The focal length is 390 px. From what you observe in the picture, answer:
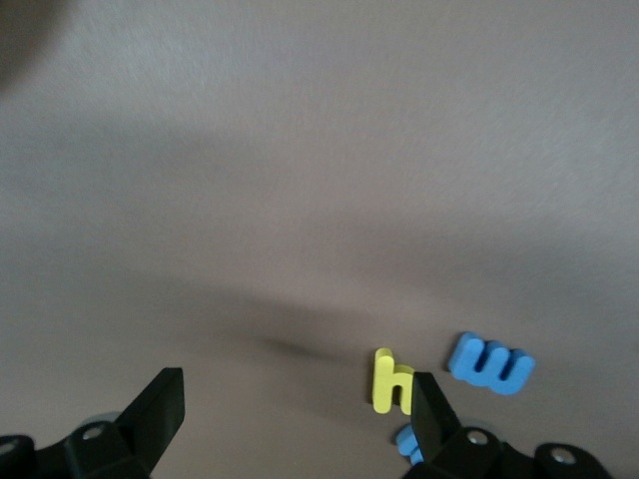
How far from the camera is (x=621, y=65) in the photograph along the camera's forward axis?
0.167 m

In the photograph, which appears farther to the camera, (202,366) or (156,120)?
(202,366)

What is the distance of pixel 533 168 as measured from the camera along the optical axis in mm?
178

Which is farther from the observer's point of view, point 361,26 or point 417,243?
point 417,243

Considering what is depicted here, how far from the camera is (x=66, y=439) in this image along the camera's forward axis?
0.102 metres

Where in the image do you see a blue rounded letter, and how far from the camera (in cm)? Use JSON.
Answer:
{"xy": [405, 444], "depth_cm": 20.6}

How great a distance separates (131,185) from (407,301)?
0.486 feet

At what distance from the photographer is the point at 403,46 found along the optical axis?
16.9 cm

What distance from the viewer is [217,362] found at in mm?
207

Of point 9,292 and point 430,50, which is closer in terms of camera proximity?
point 430,50

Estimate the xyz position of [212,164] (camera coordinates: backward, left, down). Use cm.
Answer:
(-18.4, 5.2, -3.8)

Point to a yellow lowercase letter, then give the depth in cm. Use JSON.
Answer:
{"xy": [391, 382], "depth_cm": 19.7}

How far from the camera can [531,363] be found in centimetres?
19.2

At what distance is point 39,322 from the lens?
0.206 metres

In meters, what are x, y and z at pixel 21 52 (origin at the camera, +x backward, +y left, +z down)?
(-0.175, 0.137, -0.087)

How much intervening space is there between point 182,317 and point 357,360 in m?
0.095

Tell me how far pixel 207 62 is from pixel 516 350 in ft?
0.675

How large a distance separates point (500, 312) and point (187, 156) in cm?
17.3

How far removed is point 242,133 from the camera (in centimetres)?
18.0
